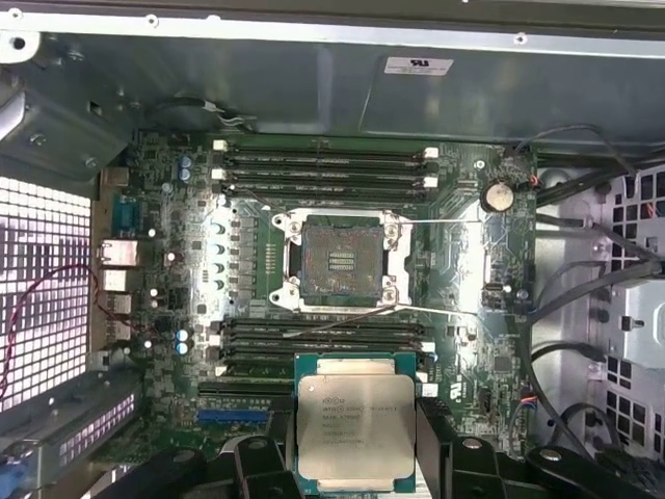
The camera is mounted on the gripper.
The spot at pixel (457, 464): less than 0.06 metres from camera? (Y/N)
N.
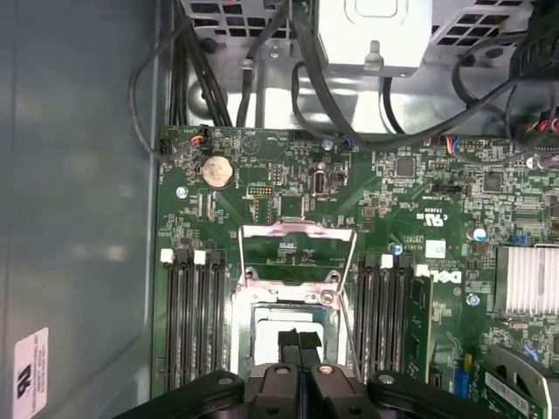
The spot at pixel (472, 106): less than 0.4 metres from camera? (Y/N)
Y.
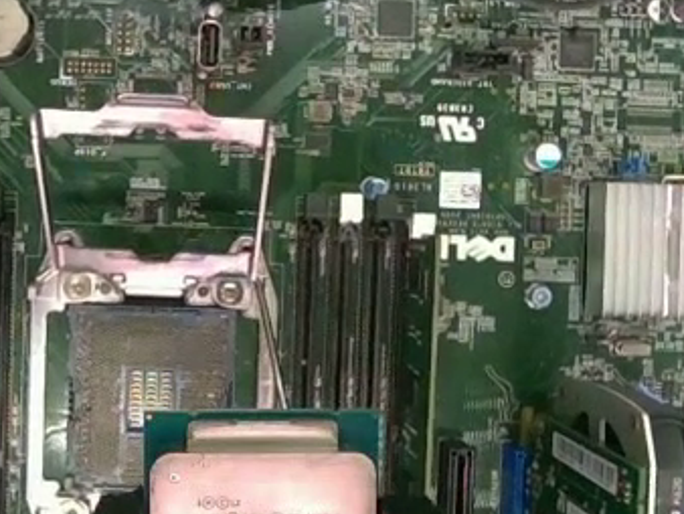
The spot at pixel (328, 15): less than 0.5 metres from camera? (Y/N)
Y.
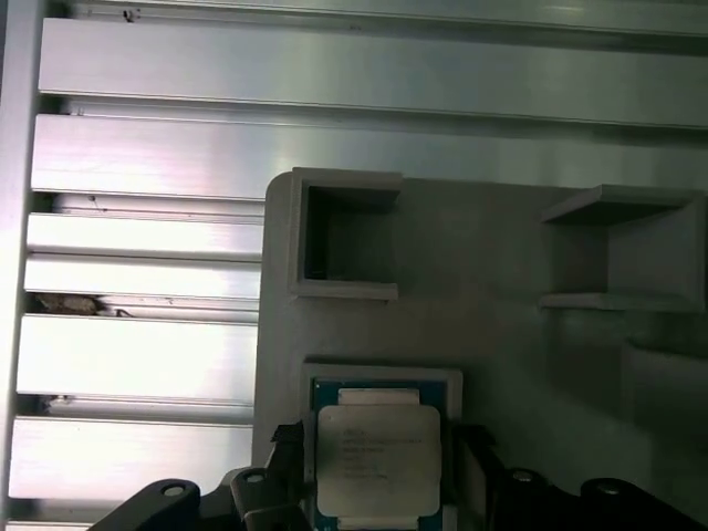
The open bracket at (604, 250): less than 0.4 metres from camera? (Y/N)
Y.
